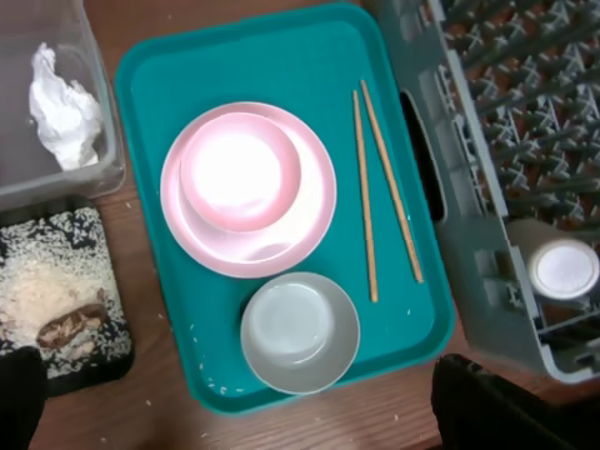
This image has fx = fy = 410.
Could you tell me whether the small pale pink round bowl at x=241, y=164 would fit into a gap 8 in wide?
Answer:
yes
